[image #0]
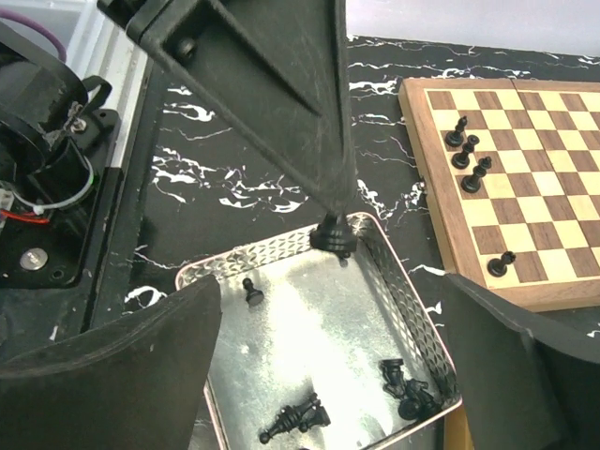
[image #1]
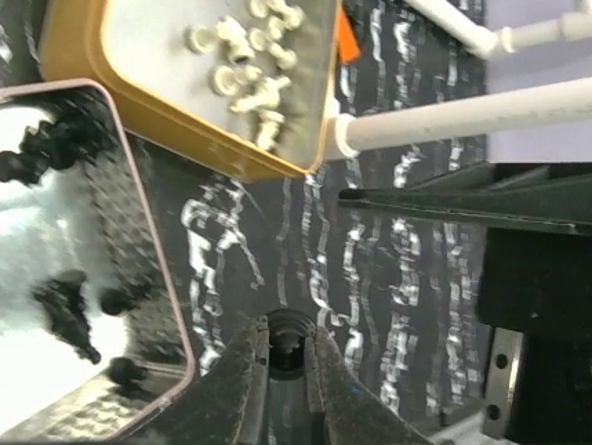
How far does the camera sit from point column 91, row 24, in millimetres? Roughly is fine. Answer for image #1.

It's roughly 300 mm from the lens.

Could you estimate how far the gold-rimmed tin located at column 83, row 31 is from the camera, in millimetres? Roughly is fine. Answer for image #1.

Roughly 303 mm.

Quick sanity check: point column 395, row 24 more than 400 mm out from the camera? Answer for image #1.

yes

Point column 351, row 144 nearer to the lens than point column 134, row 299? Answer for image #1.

no

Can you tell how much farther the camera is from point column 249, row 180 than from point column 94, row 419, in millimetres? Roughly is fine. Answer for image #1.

It's 126 mm farther away.

